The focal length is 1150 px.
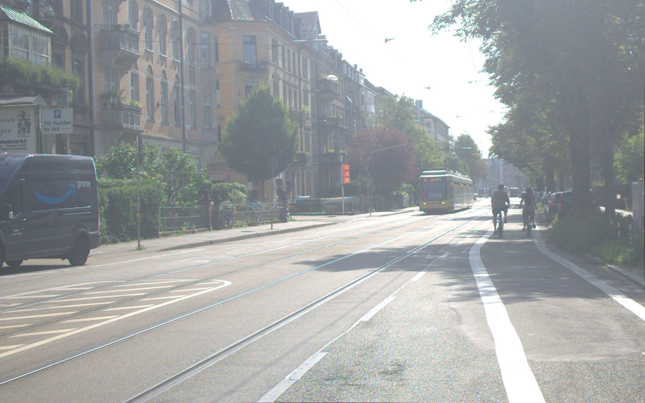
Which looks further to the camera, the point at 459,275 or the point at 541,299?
the point at 459,275

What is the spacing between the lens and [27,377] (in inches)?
385

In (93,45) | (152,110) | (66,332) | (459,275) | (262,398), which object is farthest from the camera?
(152,110)

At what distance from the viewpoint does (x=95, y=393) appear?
8.89m

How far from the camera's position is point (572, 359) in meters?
10.0

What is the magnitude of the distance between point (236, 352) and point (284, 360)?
0.91 meters

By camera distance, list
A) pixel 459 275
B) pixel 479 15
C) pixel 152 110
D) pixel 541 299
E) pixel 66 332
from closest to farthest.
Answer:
pixel 66 332 → pixel 541 299 → pixel 459 275 → pixel 479 15 → pixel 152 110

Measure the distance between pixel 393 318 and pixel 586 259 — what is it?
36.2 feet

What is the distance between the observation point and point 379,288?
17.7 meters

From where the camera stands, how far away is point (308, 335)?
39.2ft

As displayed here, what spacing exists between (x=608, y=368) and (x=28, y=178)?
18339 millimetres

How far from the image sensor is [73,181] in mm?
27193

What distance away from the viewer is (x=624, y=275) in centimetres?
1952

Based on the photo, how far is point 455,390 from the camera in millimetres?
8600

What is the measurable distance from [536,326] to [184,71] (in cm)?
5668

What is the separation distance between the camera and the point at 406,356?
34.0 ft

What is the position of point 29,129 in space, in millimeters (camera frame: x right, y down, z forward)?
(-8784, -2023, 34707)

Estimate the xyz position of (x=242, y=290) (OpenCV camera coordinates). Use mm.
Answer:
(-1230, 1463, 18190)

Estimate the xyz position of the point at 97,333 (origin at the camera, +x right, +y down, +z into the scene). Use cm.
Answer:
(-247, 151, 1281)

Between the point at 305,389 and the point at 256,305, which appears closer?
the point at 305,389

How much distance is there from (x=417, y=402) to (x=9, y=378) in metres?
3.62

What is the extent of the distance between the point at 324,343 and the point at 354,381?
2.17 metres

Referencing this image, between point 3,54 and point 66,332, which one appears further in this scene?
point 3,54
